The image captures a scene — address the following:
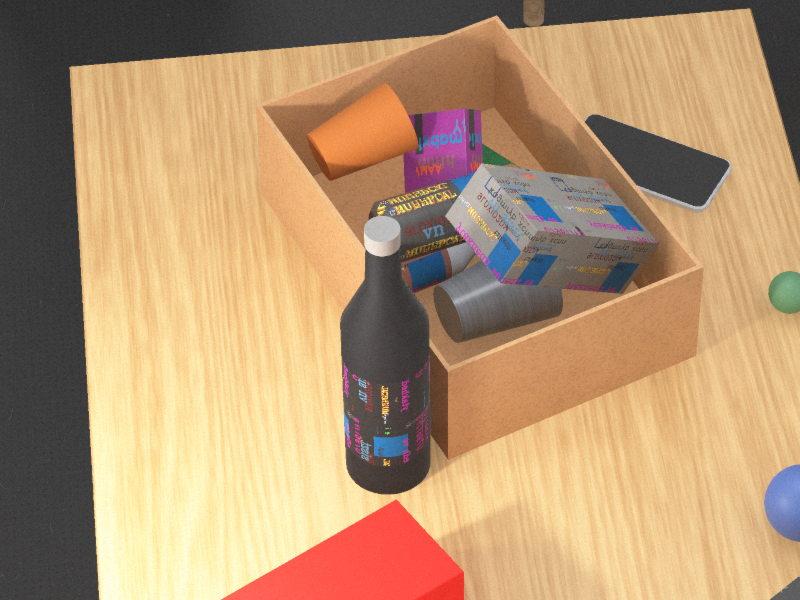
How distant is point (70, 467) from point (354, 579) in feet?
3.643

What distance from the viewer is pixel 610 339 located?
108.20 inches

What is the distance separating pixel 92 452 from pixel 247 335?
194 mm

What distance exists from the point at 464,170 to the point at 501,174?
0.152 meters

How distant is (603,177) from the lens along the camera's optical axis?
2865 mm

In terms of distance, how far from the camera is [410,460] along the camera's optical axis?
2.699 m

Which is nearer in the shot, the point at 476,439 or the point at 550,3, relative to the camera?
the point at 476,439

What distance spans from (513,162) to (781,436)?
16.53 inches

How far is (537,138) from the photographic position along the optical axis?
2.980m

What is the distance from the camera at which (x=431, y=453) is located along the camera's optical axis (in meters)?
2.757

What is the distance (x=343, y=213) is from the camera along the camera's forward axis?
295.7cm

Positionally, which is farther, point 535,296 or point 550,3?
point 550,3

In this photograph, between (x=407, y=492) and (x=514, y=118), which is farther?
(x=514, y=118)

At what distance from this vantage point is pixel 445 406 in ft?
8.871

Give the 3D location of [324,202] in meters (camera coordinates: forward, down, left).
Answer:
(2.808, -0.089, 0.069)

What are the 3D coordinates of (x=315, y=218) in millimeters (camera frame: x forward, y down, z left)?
(2850, -76, 78)

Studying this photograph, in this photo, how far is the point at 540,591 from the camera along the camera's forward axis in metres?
2.651
